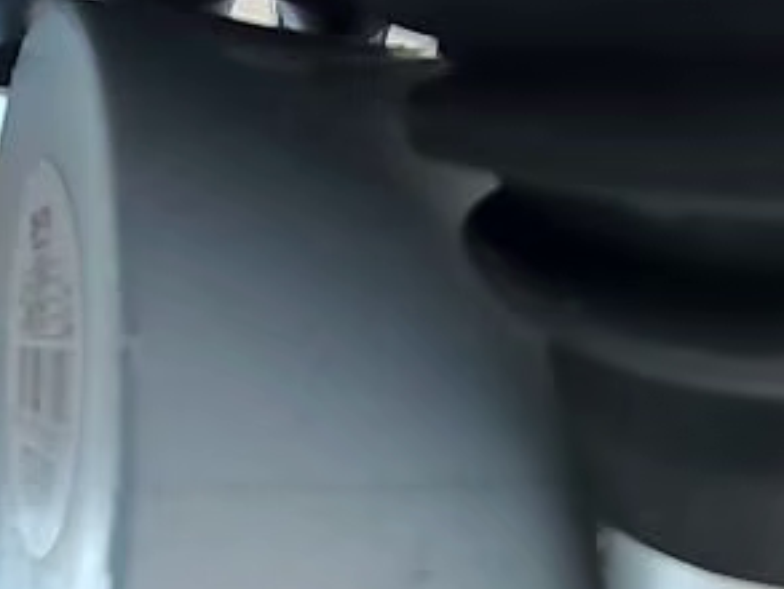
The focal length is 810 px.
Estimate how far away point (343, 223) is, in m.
0.073
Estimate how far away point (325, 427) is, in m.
0.066
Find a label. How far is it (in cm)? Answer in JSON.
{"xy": [44, 258], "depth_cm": 8.3}
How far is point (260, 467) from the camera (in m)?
0.065
